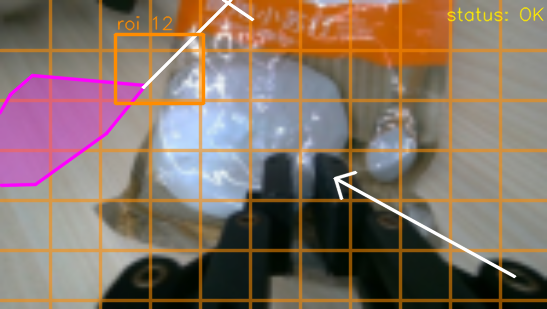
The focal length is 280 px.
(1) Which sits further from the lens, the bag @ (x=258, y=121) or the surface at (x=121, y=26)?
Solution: That's the surface at (x=121, y=26).
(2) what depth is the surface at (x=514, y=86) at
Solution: Roughly 160 millimeters from the viewpoint.
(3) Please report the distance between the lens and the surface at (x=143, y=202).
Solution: The depth is 126 millimeters.
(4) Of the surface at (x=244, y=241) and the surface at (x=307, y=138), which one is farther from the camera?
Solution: The surface at (x=307, y=138), by depth.
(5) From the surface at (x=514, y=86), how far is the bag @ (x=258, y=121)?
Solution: Around 150 millimeters.
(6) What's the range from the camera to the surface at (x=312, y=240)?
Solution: About 98 millimeters from the camera.
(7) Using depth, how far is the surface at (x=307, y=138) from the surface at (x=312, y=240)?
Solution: 46 millimeters or so.
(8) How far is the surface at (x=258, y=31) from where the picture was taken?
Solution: Around 150 millimeters.
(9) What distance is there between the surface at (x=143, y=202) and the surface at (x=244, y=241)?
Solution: approx 82 millimeters
